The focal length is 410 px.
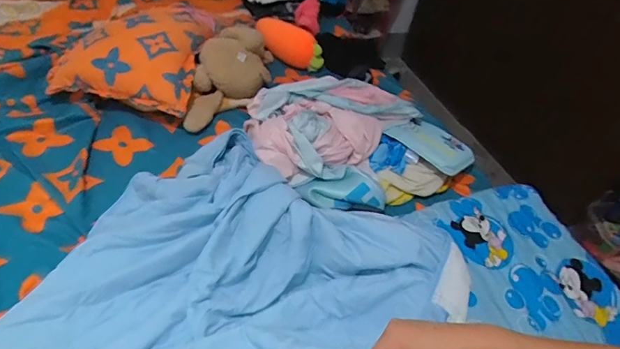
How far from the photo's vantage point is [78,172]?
111.2cm

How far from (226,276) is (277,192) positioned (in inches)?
9.33

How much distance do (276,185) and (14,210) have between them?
662 mm

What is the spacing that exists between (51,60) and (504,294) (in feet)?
5.170

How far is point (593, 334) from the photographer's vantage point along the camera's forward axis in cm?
82.8

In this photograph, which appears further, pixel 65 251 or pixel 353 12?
pixel 353 12

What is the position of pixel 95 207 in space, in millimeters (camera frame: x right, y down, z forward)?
(-563, 87, 1065)

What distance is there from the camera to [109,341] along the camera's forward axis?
0.859 m

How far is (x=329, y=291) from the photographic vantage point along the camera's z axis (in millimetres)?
919

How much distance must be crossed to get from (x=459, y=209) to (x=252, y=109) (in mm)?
676

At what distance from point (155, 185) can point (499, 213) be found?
0.868 meters

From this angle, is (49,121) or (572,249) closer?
(572,249)

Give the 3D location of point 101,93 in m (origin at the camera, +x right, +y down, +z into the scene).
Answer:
(-0.649, -0.253, 1.267)

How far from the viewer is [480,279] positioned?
2.839ft

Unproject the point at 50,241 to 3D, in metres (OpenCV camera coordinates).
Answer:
(-0.624, 0.160, 0.977)

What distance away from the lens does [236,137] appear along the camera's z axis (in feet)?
3.888

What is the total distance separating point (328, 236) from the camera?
932 millimetres

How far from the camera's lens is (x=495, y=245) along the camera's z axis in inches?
37.13

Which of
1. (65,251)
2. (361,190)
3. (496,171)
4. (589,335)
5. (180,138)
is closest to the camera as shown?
(589,335)

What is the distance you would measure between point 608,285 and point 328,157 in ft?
2.393

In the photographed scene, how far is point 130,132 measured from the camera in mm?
1308

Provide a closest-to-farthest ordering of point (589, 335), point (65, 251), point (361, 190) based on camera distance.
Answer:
point (589, 335) → point (65, 251) → point (361, 190)
